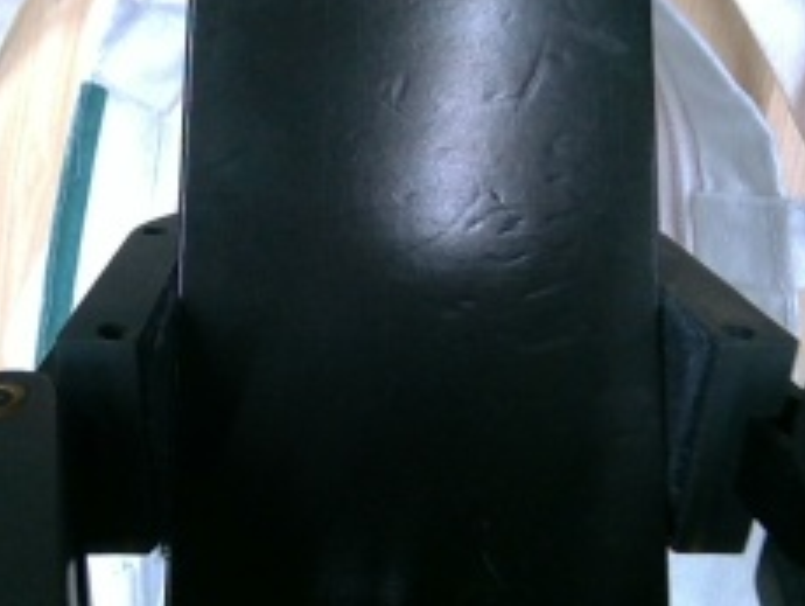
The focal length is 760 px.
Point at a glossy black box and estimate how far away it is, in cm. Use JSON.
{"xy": [425, 166], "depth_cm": 8.6}
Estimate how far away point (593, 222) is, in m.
0.085
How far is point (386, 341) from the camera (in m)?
0.085
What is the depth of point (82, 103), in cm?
21.6
